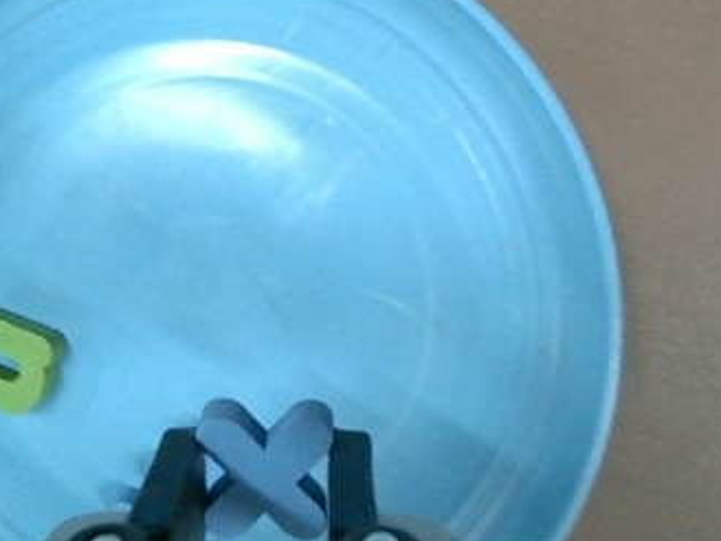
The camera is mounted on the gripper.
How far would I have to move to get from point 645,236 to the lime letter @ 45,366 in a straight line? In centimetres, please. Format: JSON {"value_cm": 15.3}
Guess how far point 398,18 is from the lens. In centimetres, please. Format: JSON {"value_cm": 19.3}
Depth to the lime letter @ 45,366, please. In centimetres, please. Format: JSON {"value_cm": 21.1}
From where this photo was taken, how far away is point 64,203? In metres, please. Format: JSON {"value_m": 0.212}
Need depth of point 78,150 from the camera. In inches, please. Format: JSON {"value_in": 8.2}
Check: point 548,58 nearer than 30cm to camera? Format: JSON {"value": true}
